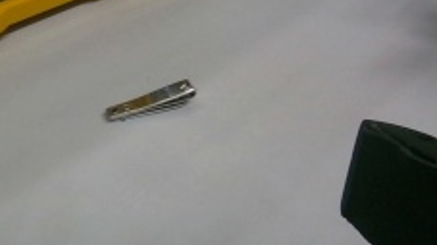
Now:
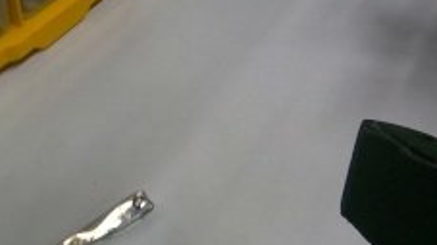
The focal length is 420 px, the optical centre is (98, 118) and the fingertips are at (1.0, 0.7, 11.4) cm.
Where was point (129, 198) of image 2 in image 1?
[175, 87]
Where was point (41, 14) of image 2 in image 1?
out of view
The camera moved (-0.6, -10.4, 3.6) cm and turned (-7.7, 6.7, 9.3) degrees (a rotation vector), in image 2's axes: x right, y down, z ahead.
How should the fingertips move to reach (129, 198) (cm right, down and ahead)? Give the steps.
Same point in image 1: (175, 87)
Lens distortion: small
Without the rotation = (175, 87) rotated by (7.7, -6.7, -9.3) degrees = (116, 22)
Disparity in y = 22 - 198 = -176 px
Pixels from centre = 22 - 118 = -96 px
Depth = (focal length × move down - pixels from centre × move ahead) / disparity = (420 × (-10.4) - (-96) × 3.6) / (-176) = (-4368 - (-345.6)) / (-176) = -4022.4 / (-176) = 22.9 cm
Right of the camera = (x - centre x) × depth / focal length = (129 - 98) × 22.9 / 420 = 1.7 cm
Down from the camera = (y - centre y) × depth / focal length = (198 - 118) × 22.9 / 420 = 4.4 cm
From the fingertips = (right, down, depth) - fingertips = (1.7, 4.4, 22.9) - (1.0, 0.7, 11.4) = (0.7, 3.7, 11.5) cm
Is that point where the fingertips would close? no
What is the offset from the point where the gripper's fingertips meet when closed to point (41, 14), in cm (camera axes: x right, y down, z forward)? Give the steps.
Same point in image 1: out of view, so can't triangulate
Depth ≈ 30.1 cm
Right of the camera = (x - centre x) × depth / focal length = (41 - 98) × 30.1 / 420 = -4.1 cm
Down from the camera = (y - centre y) × depth / focal length = (14 - 118) × 30.1 / 420 = -7.5 cm
From the fingertips = (right, down, depth) - fingertips = (-4.1, -7.5, 30.1) - (1.0, 0.7, 11.4) = (-5.1, -8.2, 18.7) cm
Is that point where the fingertips would close? no
